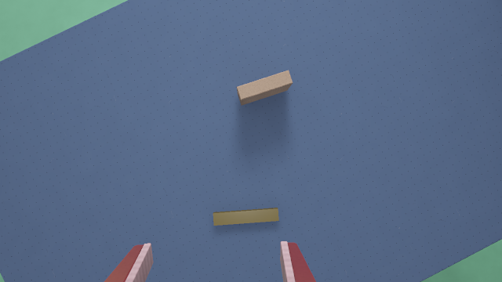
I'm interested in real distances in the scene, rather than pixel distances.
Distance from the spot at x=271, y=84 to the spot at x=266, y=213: 17.5 centimeters
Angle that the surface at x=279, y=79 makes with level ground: 0°
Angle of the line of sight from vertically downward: 2°
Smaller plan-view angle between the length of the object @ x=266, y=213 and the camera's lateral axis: 4°
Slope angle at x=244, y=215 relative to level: 1°
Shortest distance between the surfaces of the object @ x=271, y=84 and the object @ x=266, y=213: 14.6 centimeters
